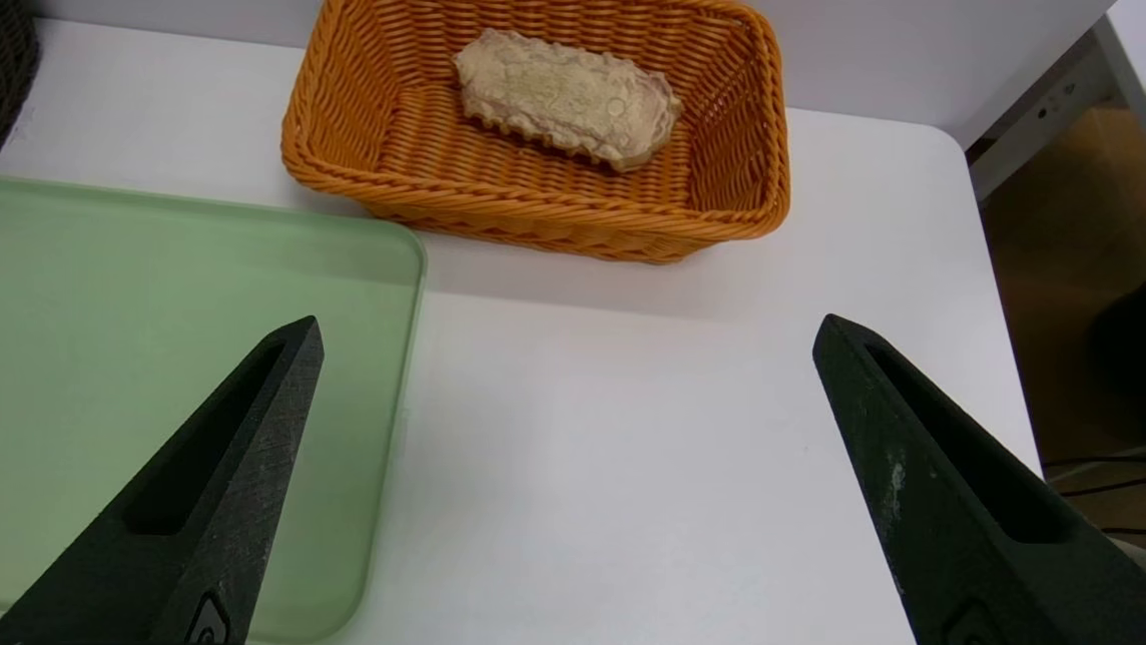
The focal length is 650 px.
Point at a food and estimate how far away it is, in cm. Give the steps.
Position in the image: (569, 96)
Edges: (456, 57), (670, 132)
Apparent size = √((670 − 456)² + (132 − 57)²) = 227 px
True size ≈ 15.6 cm
Distance = focal length × true size ÷ apparent size = 650 × 15.6 ÷ 227 = 44.7 cm
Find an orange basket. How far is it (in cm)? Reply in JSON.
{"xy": [382, 143], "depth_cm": 46.9}
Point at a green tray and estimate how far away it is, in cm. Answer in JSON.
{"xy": [88, 298], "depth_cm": 41.4}
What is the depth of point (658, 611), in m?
0.356
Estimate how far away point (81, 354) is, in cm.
39.8
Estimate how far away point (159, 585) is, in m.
0.066
